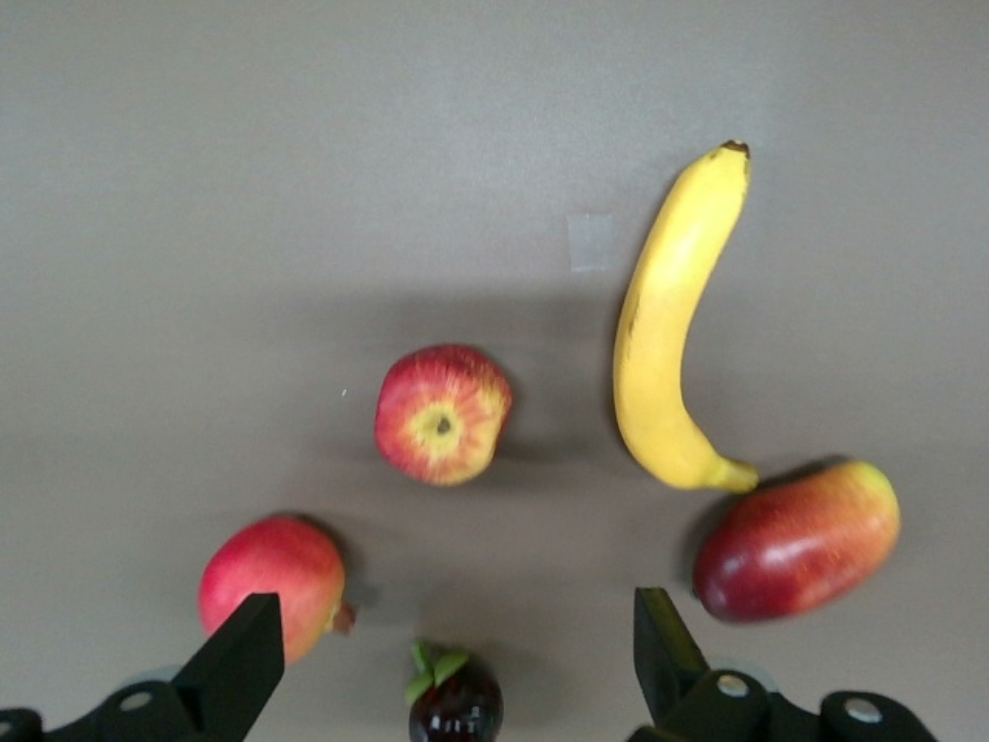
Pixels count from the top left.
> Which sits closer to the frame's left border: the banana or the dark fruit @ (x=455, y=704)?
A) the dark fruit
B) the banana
A
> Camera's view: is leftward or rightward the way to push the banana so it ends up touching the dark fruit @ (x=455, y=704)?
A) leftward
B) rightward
A
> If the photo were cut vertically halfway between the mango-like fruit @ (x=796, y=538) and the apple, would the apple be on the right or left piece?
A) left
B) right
A
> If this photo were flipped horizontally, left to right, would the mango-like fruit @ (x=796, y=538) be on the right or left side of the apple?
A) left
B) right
A
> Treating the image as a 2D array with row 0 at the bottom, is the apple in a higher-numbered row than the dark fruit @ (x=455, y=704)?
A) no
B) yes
B
